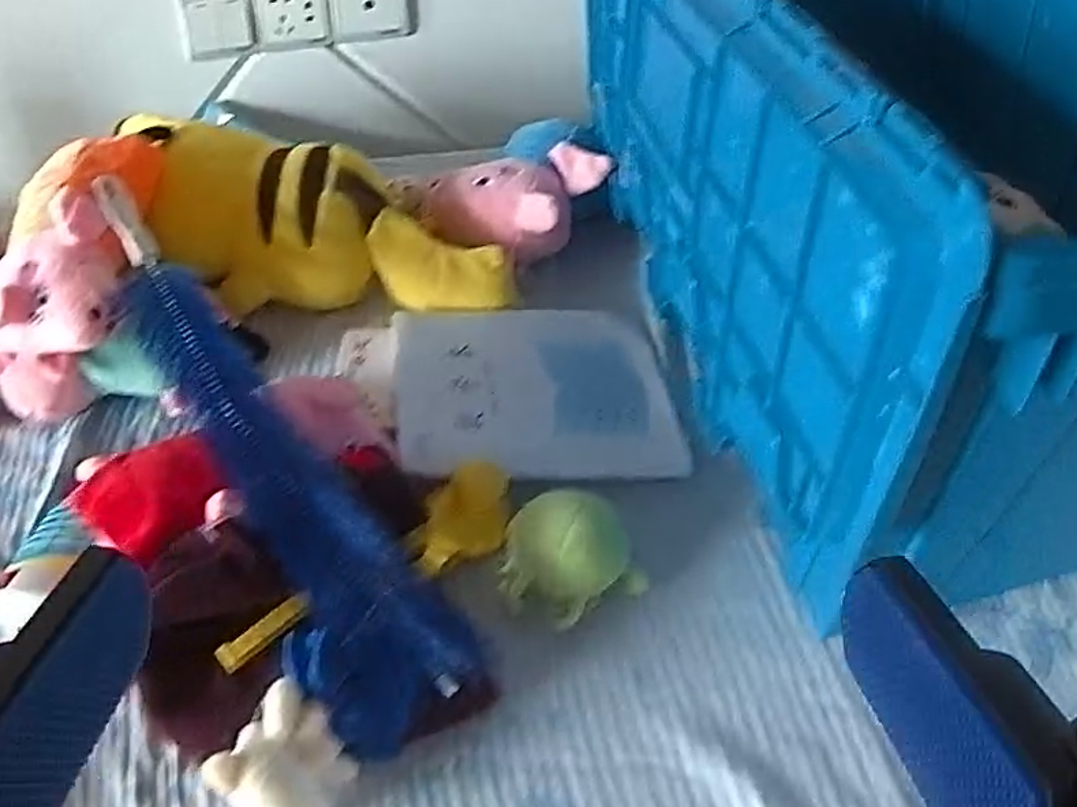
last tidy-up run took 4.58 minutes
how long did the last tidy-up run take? the last tidy-up run took 4.58 minutes.
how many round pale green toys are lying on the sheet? there's just one round pale green toy on the sheet.
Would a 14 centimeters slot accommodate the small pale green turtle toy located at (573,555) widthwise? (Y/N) Y
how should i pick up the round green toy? gently, around its round body
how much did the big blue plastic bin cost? can't tell from a photo
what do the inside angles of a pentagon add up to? the inside angles of a pentagon add up to 540 degrees.
